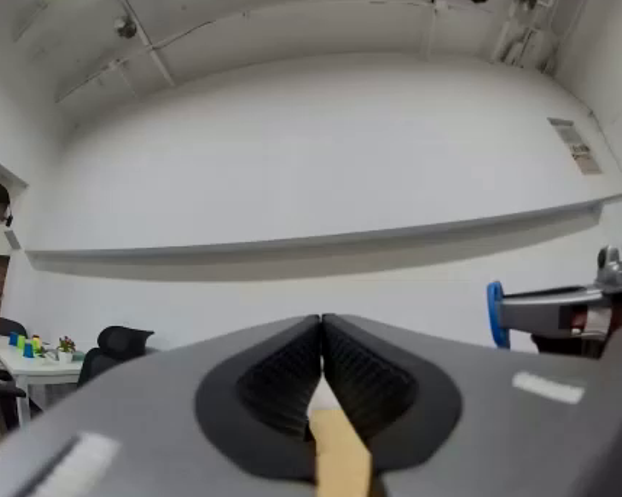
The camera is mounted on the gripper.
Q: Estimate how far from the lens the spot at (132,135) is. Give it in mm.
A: It's roughly 1278 millimeters from the lens.
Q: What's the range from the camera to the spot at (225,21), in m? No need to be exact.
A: It's about 0.94 meters away.
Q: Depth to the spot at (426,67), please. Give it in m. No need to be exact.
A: Maybe 1.16 meters.
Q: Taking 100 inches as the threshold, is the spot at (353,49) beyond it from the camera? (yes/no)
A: No.
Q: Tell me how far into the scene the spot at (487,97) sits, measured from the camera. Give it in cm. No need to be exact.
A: Roughly 103 centimeters.
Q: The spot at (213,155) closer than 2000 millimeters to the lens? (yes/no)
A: Yes.
